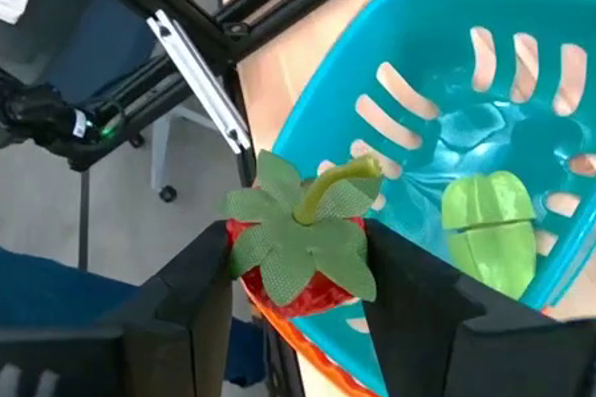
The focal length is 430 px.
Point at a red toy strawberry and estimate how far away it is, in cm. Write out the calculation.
Location: (296, 233)
Edges: (229, 232), (365, 237)
Size in pixels = √((365 − 229)² + (237 − 232)²) = 136 px
Physical size ≈ 3.0 cm
Depth = focal length × physical size / size in pixels = 430 × 3.0 / 136 = 9.5 cm
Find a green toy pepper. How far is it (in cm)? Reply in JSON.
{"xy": [487, 210], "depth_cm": 23.9}
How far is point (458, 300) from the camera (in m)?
0.07
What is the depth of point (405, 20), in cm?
27.3
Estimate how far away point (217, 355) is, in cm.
8.1
